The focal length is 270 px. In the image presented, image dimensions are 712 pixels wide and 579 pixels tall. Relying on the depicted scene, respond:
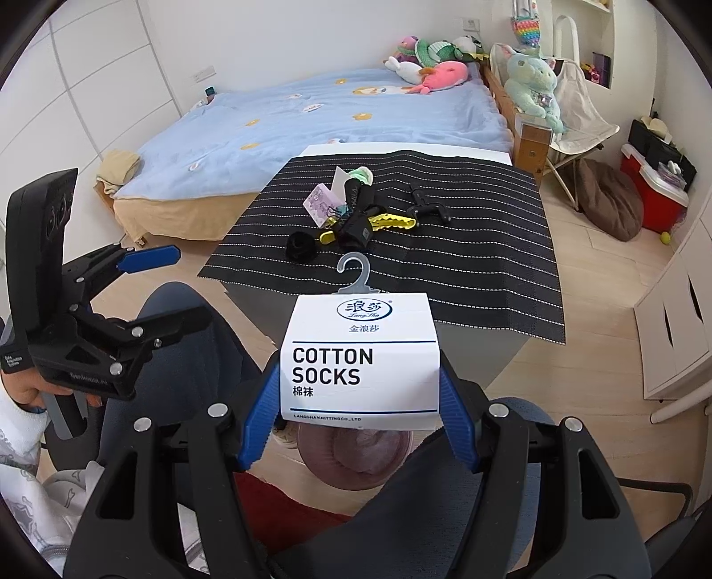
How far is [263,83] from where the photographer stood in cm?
141.3

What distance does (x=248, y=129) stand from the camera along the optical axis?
90.6 centimetres

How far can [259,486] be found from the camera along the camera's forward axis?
297mm

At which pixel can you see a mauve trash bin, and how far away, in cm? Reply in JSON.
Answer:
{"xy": [352, 459], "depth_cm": 54.3}

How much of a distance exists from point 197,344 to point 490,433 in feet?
1.044

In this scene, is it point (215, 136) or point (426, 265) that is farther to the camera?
point (215, 136)

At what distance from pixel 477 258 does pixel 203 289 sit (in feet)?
3.417

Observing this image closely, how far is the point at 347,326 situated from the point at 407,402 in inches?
1.61

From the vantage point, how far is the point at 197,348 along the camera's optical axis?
28.4 centimetres

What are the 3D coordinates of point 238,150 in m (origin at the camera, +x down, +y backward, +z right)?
(-0.433, -0.723, -0.367)

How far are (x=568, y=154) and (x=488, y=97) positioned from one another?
1.468 ft

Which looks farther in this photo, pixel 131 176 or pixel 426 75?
pixel 131 176

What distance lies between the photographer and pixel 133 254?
0.567ft

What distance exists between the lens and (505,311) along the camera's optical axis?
0.717 feet

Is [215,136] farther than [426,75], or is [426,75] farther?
[215,136]

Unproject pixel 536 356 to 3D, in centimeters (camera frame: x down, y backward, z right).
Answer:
(18.8, -63.2, 50.8)

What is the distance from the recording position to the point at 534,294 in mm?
225

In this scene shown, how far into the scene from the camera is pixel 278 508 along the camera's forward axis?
0.263 metres
